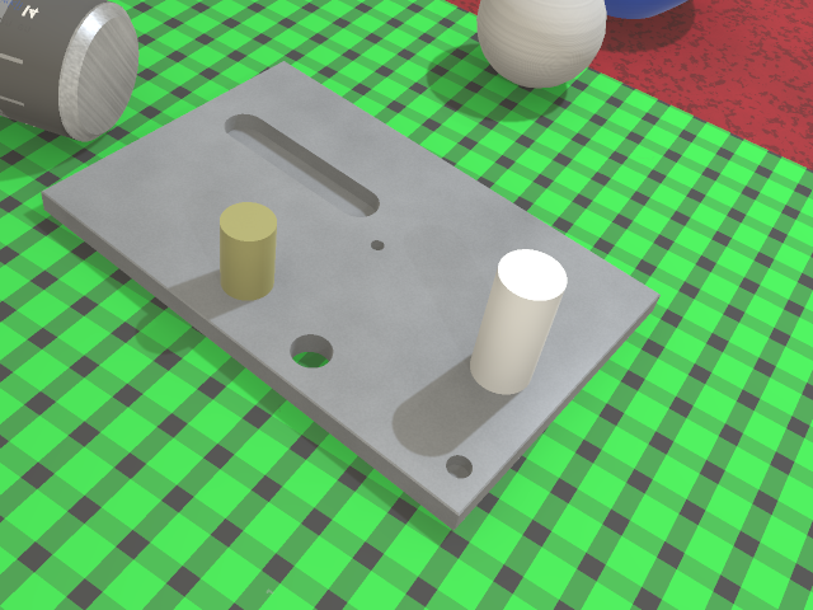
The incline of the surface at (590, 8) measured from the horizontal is 50°.
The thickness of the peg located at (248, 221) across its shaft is 1.8 cm.
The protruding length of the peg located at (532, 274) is 4.5 cm.
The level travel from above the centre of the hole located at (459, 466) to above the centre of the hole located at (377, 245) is 9.5 cm.
